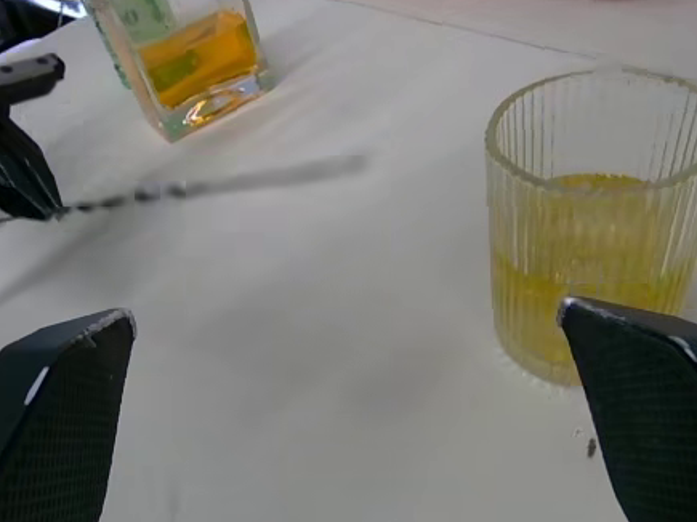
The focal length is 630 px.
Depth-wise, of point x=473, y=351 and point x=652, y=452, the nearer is point x=652, y=452.
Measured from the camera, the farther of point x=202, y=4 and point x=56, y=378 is point x=202, y=4.
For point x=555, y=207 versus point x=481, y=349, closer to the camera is point x=555, y=207.
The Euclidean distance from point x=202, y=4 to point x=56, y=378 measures 0.37 m.
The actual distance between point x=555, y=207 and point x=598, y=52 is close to 0.25 m.
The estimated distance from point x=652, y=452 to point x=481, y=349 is 0.18 m.
